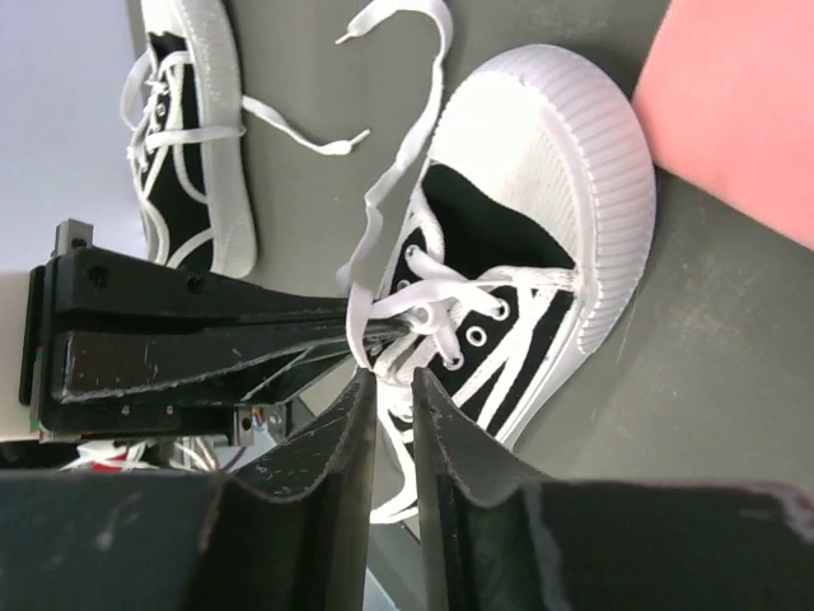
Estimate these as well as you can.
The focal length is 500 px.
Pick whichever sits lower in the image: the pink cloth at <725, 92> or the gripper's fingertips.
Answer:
the gripper's fingertips
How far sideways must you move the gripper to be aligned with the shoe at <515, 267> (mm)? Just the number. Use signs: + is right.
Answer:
44
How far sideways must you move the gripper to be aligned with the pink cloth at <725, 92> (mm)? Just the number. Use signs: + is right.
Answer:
95
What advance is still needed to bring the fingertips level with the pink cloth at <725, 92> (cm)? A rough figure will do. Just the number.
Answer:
6
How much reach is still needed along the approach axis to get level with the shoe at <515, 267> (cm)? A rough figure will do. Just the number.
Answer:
5
